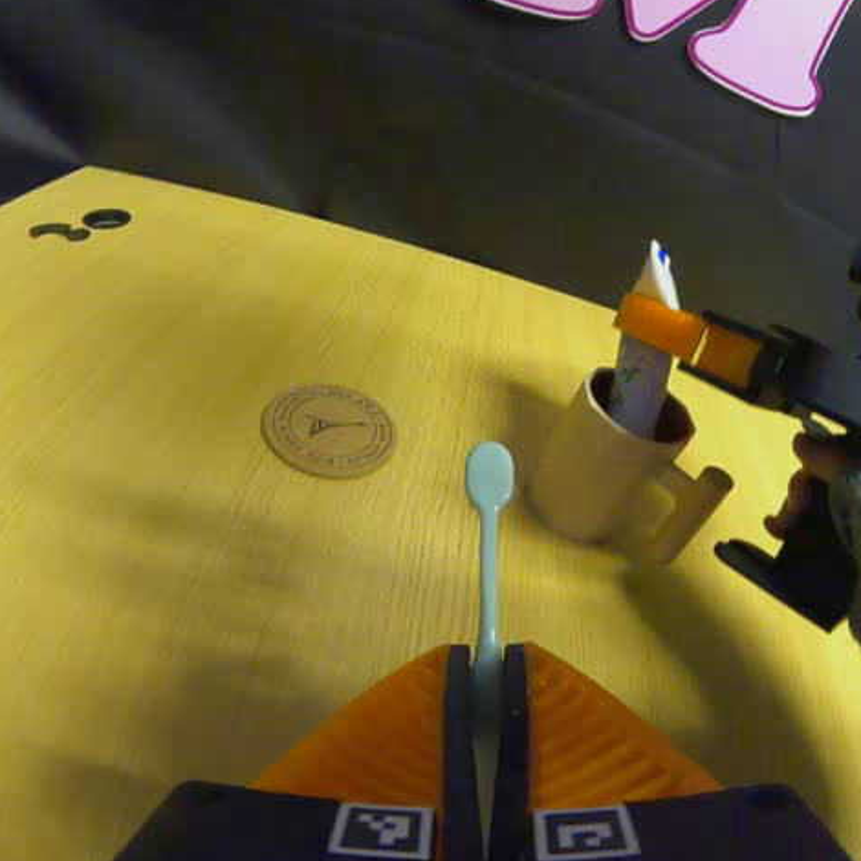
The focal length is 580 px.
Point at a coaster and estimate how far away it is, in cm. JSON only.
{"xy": [326, 425], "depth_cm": 39.6}
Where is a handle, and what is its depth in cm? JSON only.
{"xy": [702, 490], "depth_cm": 32.7}
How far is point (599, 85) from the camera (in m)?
0.479
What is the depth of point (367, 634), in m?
0.280
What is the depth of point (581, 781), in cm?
7.3
